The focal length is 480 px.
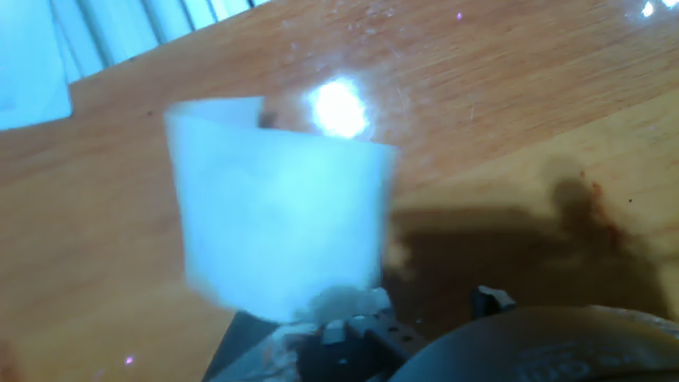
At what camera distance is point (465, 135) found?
0.35 m

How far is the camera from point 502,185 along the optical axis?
1.142 ft

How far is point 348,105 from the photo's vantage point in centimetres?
34.8

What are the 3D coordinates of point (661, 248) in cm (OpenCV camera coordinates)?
(22.7, 3.9, 34.7)

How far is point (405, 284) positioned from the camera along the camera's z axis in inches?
14.03

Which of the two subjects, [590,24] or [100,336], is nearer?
[590,24]

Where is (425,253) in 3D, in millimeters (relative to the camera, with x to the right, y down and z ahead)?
(59, 43, 354)

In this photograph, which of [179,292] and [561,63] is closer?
[561,63]

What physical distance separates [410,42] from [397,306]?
0.19m

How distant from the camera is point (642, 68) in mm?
339

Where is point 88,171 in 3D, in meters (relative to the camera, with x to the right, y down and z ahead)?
(-0.191, -0.017, 0.357)

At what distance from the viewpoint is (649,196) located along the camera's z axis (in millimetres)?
345

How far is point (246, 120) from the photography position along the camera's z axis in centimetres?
34.9

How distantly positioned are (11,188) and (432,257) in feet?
1.04

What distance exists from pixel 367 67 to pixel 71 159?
0.749 feet

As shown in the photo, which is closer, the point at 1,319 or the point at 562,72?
the point at 562,72

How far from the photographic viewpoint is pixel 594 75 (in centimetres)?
34.0

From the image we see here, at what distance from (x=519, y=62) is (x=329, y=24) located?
0.14m

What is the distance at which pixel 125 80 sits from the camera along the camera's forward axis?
35.2 centimetres

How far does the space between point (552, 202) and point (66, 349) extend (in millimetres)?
381

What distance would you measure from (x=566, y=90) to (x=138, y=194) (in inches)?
12.55
